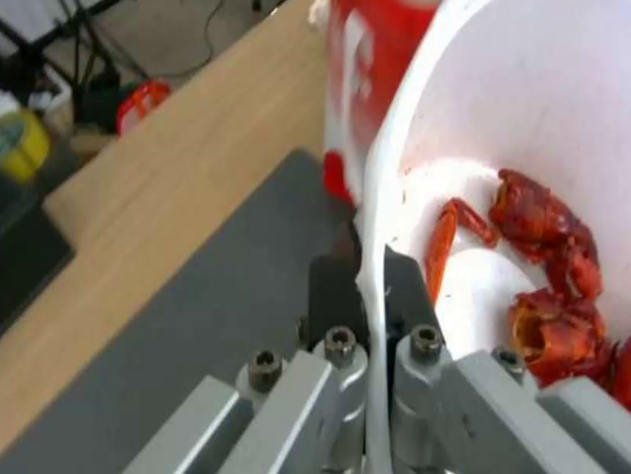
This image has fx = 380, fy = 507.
Given the point at (424, 217) and the point at (405, 317), return the one closer to the camera. Use a full sentence. -> Depth-wise, of the point at (424, 217) and the point at (405, 317), the nearer is the point at (405, 317).
distance camera the point at (622, 205)
Roughly is fine. Use a full sentence. -> The point at (622, 205) sits 20 centimetres from the camera.
What depth does the camera see the point at (333, 216) at? Roughly is fine. Use a full sentence. -> The image puts the point at (333, 216) at a depth of 51 centimetres.
